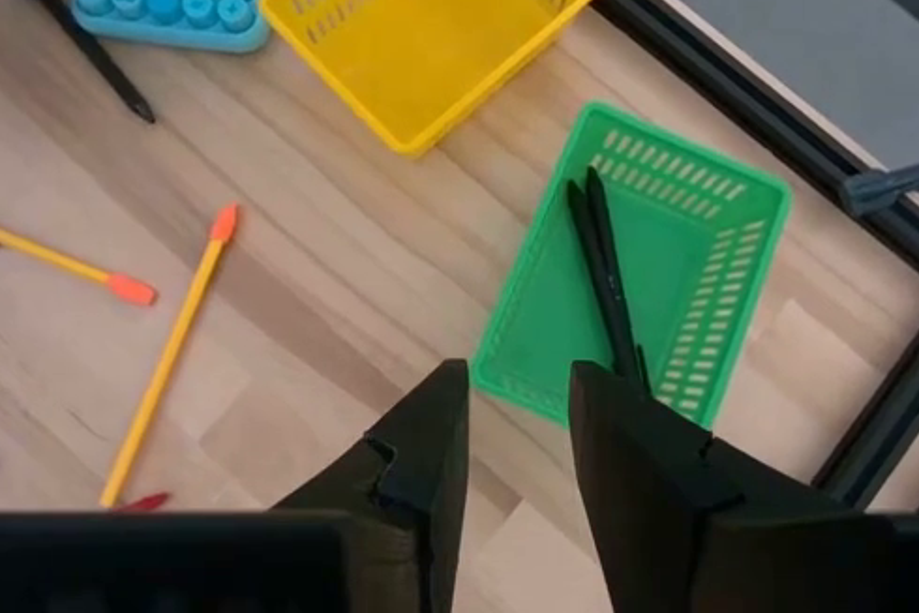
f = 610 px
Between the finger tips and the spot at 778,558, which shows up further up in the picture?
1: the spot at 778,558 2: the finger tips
2
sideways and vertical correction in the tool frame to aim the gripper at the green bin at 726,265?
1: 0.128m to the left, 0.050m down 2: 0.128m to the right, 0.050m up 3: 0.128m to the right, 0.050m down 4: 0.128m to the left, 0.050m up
3
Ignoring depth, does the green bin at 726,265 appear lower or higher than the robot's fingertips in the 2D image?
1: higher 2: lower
1
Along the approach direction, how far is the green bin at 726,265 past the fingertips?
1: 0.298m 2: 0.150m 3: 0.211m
3
